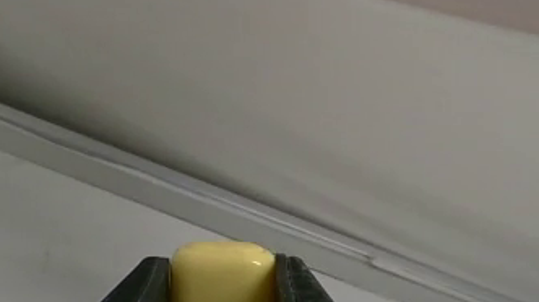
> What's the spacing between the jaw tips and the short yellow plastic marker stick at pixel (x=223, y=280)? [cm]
about 2.0 centimetres
